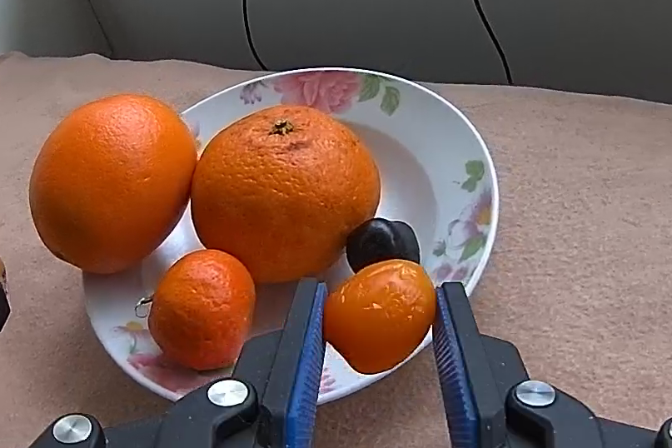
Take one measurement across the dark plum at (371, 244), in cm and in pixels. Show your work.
Physical size ≈ 2.5 cm
Edges: (345, 248), (415, 238)
Size in pixels = sqrt((415 - 345)^2 + (248 - 238)^2) = 71 px
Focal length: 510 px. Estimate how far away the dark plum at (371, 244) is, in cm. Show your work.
Distance = focal length * physical size / size in pixels = 510 * 2.5 / 71 = 18.0 cm
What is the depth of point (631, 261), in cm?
19.3
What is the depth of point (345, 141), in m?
0.194
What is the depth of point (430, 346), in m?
0.182
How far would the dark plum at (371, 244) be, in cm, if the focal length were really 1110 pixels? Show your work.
Distance = focal length * physical size / size in pixels = 1110 * 2.5 / 71 = 39.1 cm
